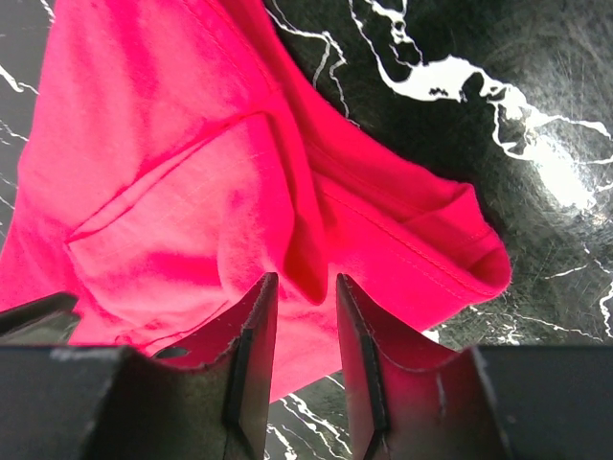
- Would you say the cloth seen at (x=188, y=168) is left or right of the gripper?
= left
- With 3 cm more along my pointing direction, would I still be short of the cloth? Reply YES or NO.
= YES
